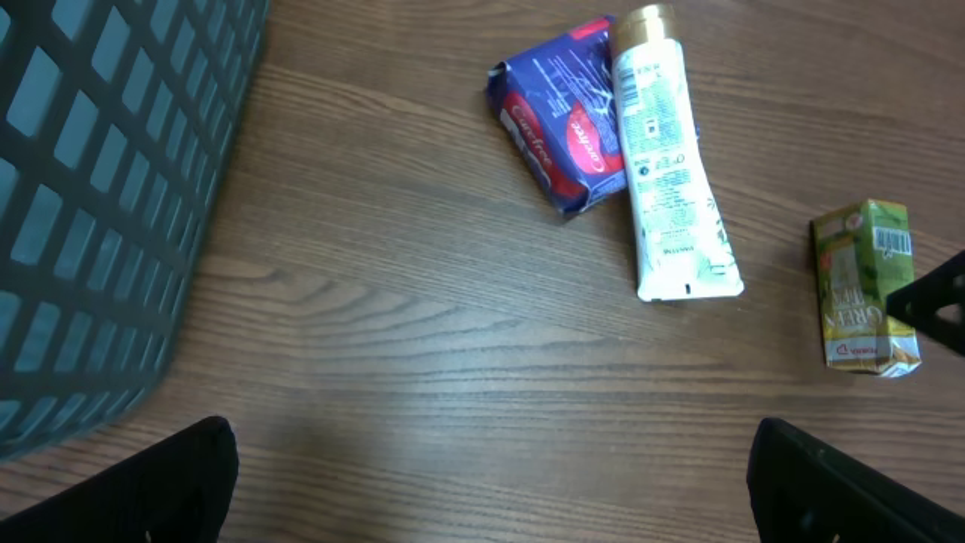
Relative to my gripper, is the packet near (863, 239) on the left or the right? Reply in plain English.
For the packet near (863, 239), it's right.
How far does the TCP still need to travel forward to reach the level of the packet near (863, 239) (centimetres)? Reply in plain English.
The packet near (863, 239) is 28.9 cm ahead.
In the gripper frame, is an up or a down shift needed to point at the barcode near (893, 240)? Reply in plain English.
It's down.
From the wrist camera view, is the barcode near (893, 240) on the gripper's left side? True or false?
False
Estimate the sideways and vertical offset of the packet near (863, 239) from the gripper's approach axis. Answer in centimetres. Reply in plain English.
Move 30.1 cm to the right and 7.4 cm down.
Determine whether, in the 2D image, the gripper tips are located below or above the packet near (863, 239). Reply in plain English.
The gripper tips appear below the packet near (863, 239) in the 2D image.
